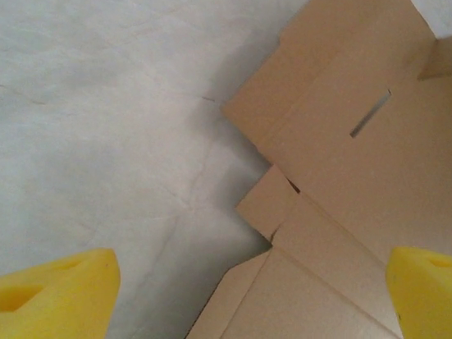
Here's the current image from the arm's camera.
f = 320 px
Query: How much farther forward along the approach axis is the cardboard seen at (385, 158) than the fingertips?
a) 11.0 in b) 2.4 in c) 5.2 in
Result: c
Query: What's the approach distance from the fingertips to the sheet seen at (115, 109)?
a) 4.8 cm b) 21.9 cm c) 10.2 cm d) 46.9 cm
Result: c
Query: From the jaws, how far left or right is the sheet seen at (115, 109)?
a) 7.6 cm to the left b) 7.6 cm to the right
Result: a
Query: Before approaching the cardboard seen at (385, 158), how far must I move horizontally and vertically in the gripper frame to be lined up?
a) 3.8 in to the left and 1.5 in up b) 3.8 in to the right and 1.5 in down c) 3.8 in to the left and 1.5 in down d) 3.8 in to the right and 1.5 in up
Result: b
